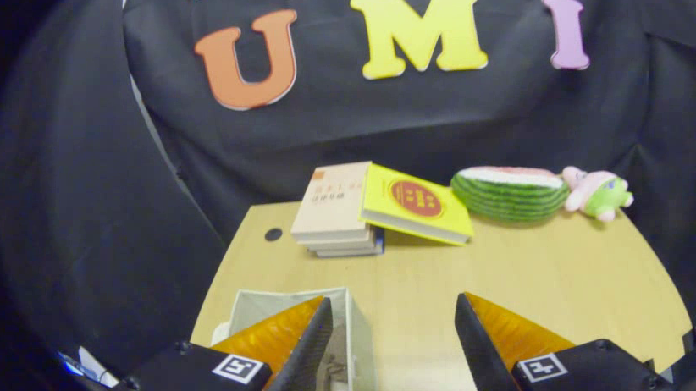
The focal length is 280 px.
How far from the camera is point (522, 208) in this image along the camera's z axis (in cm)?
52.3

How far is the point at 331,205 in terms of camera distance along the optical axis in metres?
0.625

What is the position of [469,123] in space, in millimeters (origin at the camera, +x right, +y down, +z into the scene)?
(345, -244, 725)

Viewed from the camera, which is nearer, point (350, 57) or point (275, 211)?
point (350, 57)

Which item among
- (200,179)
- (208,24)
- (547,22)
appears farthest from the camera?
(200,179)

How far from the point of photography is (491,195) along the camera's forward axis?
0.555 m

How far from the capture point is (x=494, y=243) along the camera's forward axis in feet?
1.786

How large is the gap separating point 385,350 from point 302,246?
375mm

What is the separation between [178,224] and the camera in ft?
2.980

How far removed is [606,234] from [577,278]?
178 millimetres

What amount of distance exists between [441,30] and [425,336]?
818mm

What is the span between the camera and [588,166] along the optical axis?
0.746 m

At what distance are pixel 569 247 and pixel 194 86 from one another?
3.782 ft

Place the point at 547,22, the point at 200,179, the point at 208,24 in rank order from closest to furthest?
1. the point at 547,22
2. the point at 208,24
3. the point at 200,179

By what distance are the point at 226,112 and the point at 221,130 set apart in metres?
0.075

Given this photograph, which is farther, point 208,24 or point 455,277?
point 208,24

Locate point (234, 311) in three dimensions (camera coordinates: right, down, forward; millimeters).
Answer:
(-180, 198, 366)

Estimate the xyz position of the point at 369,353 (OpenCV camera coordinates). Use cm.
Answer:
(2.4, 29.5, 38.5)

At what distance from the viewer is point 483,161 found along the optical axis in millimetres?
790

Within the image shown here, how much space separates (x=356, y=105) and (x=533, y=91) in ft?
1.745

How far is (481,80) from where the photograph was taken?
2.123 ft

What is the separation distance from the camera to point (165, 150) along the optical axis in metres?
0.863

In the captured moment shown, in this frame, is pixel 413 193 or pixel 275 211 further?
pixel 275 211
